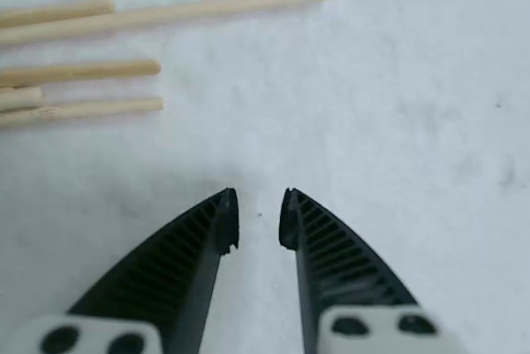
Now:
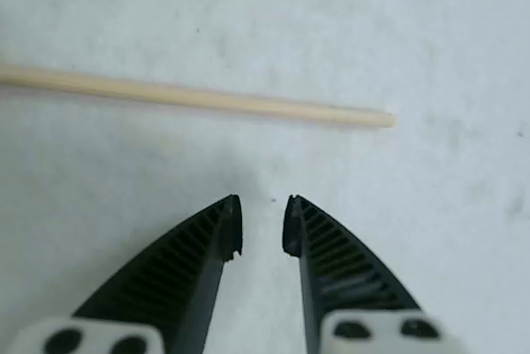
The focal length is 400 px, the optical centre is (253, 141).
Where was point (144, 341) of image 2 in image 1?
on the gripper
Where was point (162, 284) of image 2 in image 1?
on the gripper
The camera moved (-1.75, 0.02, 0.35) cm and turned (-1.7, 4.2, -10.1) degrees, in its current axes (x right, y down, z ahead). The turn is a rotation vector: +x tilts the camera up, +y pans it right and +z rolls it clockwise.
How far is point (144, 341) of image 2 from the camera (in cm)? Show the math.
Match in image 1: it moves with the camera, so can't triangulate
Depth by eye ≈ 7.4 cm
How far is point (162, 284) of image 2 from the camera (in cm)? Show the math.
Match in image 1: it moves with the camera, so can't triangulate
Depth by eye ≈ 9.1 cm
